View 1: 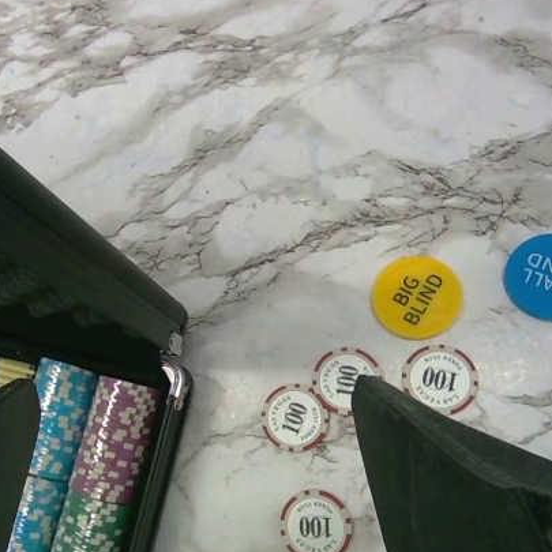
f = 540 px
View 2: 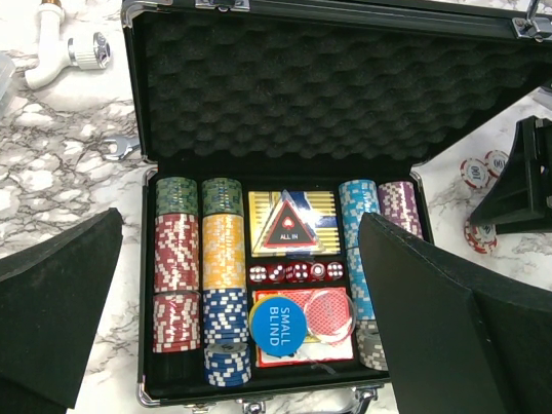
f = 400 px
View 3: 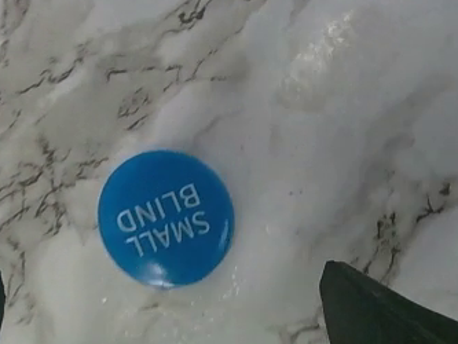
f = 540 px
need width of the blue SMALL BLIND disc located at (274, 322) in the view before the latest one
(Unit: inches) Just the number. 2.0
